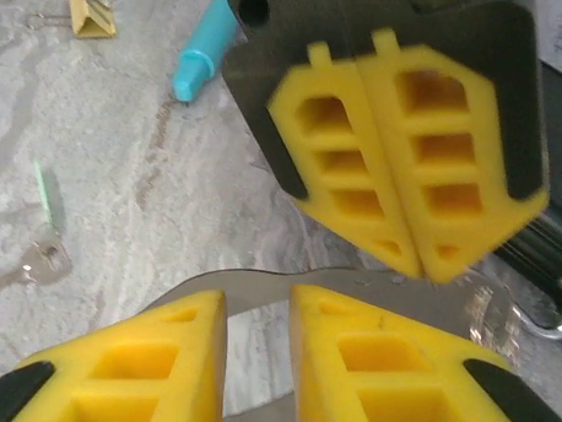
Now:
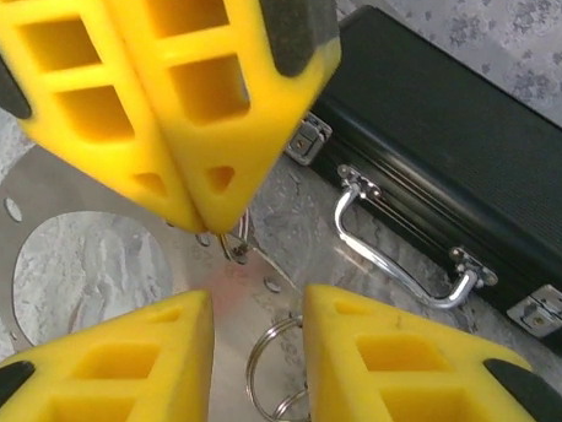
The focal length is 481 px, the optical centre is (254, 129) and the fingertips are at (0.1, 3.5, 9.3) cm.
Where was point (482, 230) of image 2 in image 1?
out of view
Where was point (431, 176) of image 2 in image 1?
[553, 212]
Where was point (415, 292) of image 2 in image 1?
[524, 321]
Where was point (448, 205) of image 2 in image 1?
out of view
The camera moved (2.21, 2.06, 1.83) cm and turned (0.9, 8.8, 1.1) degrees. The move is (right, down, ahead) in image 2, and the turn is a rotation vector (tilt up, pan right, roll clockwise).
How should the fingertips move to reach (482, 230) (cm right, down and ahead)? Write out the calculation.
Match in image 1: out of view, so can't triangulate
Depth ≈ 31.4 cm
Right of the camera = (x − centre x) × depth ÷ focal length = (482 − 254) × 31.4 ÷ 481 = 14.9 cm
Down from the camera = (y − centre y) × depth ÷ focal length = (230 − 129) × 31.4 ÷ 481 = 6.6 cm
From the fingertips = (right, down, depth) − fingertips = (14.9, 6.6, 31.4) − (0.1, 3.5, 9.3) = (14.8, 3.1, 22.1) cm
Between the fingers? no
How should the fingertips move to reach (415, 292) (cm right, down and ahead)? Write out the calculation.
Match in image 1: (524, 321)
Lens distortion: small, but the parallax is too slight for a reliable depth
Depth ≈ 31.9 cm
Right of the camera ≈ 10.8 cm
Down from the camera ≈ 10.9 cm
From the fingertips = (right, down, depth) − fingertips = (10.8, 10.9, 31.9) − (0.1, 3.5, 9.3) = (10.7, 7.4, 22.6) cm
Between the fingers? no
